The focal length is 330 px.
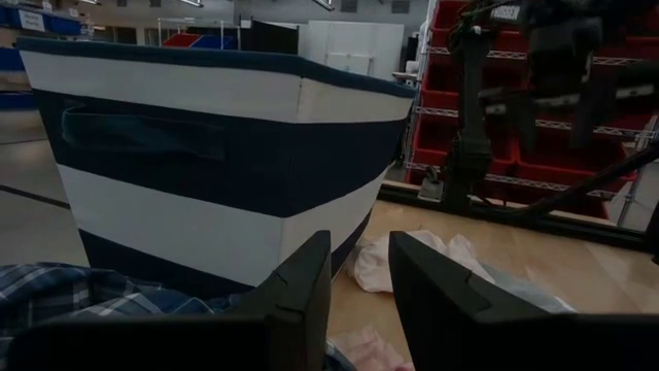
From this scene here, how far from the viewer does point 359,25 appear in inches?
173.08

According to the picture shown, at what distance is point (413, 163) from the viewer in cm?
217.9

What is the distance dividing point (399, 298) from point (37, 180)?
3655mm

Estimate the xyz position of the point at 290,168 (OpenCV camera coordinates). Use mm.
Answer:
(-26, -13, 212)

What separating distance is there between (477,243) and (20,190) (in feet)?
10.906

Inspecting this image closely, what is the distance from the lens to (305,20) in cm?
443.7

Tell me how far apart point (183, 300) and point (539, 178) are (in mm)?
2086

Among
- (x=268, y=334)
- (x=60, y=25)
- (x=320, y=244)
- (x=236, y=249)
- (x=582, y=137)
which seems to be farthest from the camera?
(x=60, y=25)

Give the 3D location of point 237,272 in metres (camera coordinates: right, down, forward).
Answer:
(-0.072, 0.064, 0.254)

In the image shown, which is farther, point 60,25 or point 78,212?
point 60,25

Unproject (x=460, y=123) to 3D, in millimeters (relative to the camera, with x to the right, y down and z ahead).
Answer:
(272, -138, 701)

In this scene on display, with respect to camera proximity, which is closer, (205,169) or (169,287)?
(205,169)

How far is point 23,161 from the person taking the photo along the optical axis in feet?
10.718

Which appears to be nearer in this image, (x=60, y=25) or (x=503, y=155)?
(x=503, y=155)

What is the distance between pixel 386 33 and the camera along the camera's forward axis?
4.355m

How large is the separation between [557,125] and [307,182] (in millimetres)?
2091

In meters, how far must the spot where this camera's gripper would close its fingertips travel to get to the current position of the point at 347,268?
0.364

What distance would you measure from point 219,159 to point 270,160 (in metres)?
0.036

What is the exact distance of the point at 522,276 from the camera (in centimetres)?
48.5

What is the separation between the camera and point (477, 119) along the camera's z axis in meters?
0.692

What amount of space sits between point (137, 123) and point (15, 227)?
2574mm

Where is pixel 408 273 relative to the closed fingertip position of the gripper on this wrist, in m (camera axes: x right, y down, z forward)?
(0.010, 0.003, -0.022)

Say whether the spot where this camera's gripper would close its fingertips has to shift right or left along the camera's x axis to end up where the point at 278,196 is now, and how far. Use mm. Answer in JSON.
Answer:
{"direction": "left", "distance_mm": 45}

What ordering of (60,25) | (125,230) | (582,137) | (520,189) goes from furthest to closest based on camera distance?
(60,25) → (520,189) → (582,137) → (125,230)

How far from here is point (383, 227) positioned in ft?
2.029

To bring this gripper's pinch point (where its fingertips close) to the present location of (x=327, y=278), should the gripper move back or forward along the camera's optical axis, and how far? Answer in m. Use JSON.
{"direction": "back", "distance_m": 0.024}

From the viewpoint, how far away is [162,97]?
0.218 metres
